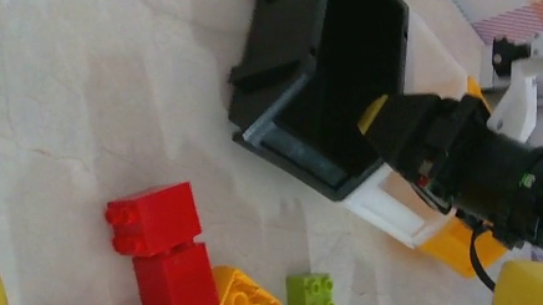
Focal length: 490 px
(1) What would you say the width of the red lego at (153, 220) is? Round it.
Solution: About 5 centimetres
(2) Find the depth of the red lego at (153, 220). Round it.
Solution: About 26 centimetres
